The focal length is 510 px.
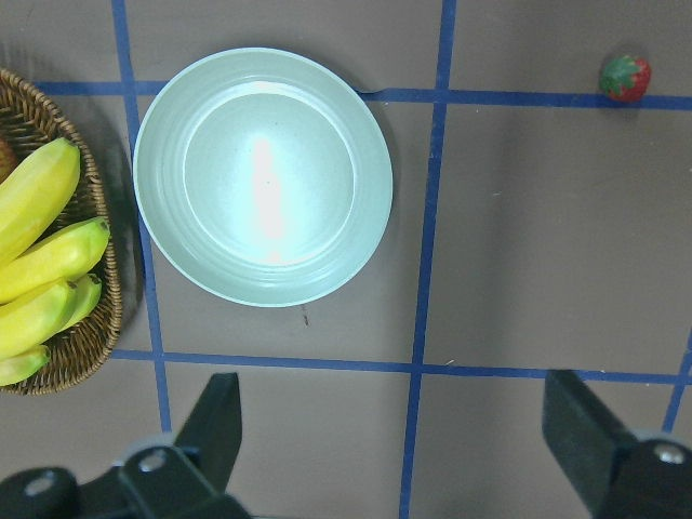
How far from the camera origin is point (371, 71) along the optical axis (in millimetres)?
374

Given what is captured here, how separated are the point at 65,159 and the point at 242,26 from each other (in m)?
0.156

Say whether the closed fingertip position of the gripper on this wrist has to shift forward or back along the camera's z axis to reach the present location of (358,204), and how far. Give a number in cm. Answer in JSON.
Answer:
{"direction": "forward", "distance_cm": 23.9}

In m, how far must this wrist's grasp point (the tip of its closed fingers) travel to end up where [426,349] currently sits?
0.303

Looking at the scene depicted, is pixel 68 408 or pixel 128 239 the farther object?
pixel 68 408

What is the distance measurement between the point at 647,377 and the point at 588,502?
0.404 metres

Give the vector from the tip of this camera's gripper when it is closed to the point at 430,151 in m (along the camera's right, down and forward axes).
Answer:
(0.047, -0.121, 0.233)

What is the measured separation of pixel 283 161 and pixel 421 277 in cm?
14.9

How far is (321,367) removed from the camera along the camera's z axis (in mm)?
464

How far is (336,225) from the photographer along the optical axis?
40.7cm

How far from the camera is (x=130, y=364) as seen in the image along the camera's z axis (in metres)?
0.471

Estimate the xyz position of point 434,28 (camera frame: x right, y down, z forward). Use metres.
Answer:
(0.057, -0.165, 0.362)

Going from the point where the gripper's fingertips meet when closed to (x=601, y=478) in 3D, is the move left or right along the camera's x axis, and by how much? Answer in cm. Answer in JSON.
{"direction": "right", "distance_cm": 4.2}

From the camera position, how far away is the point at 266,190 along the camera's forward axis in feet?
1.318

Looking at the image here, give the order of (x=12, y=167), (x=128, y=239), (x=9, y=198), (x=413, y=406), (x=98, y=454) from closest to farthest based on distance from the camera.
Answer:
1. (x=9, y=198)
2. (x=12, y=167)
3. (x=128, y=239)
4. (x=413, y=406)
5. (x=98, y=454)

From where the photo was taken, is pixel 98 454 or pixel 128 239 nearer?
pixel 128 239

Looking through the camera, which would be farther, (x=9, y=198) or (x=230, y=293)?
(x=230, y=293)

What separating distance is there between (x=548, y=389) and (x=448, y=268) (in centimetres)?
28.8

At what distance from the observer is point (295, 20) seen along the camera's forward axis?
0.364 metres

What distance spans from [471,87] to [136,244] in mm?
300

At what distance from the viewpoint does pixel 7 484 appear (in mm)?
94

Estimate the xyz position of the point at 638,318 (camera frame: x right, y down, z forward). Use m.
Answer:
(0.244, 0.052, 0.435)

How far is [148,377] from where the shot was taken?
1.560ft

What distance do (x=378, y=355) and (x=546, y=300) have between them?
0.503ft

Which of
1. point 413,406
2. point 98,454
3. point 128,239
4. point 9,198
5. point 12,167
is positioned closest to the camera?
point 9,198

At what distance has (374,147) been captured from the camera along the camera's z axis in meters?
0.377

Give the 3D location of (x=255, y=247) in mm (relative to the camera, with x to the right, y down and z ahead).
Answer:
(-81, -9, 416)
